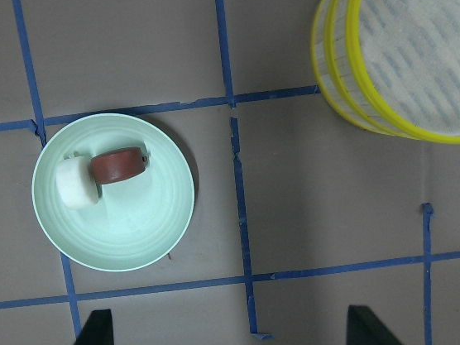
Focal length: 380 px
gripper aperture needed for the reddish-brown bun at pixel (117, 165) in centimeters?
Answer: 3.5 cm
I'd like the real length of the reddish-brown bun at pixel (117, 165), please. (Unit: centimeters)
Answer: 6.6 cm
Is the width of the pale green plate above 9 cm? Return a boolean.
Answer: True
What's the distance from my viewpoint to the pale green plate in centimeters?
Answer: 50.6 cm
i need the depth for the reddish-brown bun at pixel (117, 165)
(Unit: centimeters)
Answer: 44.8 cm
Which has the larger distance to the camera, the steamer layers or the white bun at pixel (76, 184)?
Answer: The white bun
